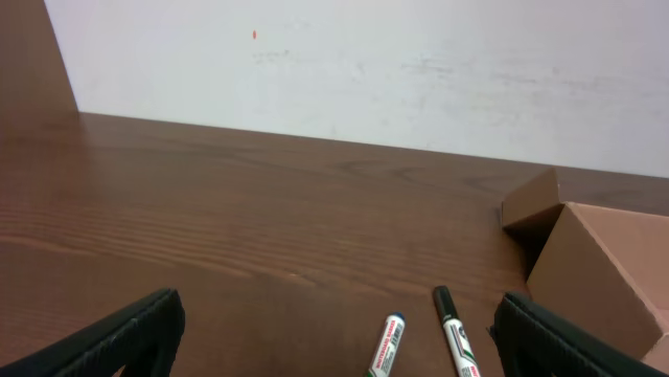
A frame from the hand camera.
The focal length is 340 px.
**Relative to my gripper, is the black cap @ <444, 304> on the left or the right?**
Right

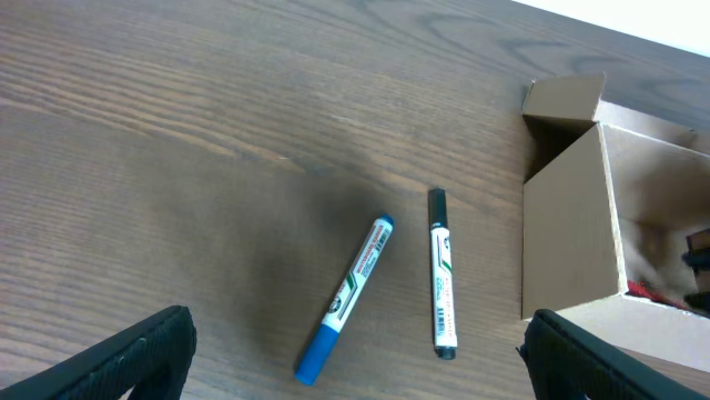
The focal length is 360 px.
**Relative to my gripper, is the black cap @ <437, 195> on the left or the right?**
Right

